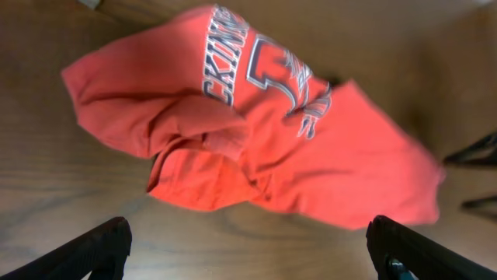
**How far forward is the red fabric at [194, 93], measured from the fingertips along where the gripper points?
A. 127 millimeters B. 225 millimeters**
B

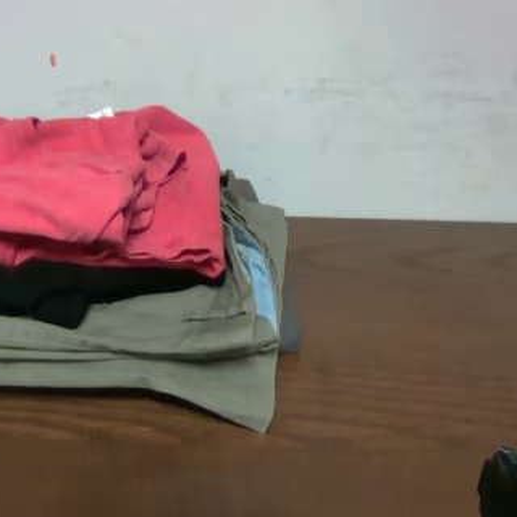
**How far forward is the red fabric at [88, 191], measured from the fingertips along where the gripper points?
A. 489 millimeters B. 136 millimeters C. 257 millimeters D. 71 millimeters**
C

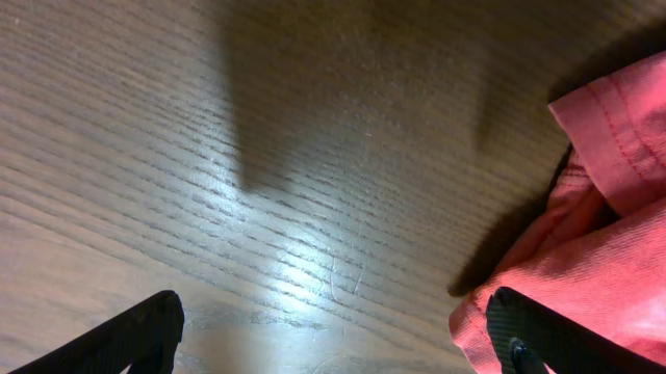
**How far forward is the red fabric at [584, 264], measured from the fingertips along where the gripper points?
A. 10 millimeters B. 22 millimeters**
B

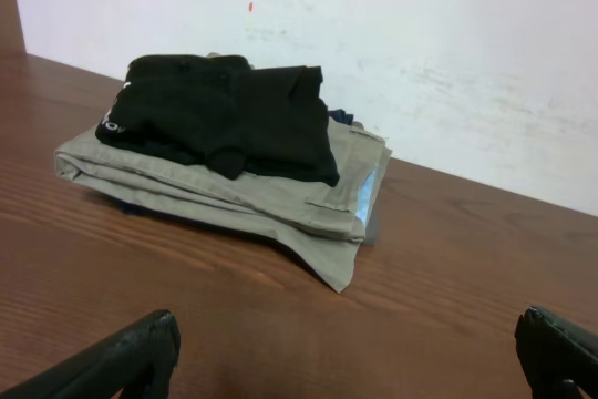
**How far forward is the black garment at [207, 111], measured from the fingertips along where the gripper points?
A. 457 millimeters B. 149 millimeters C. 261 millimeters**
C

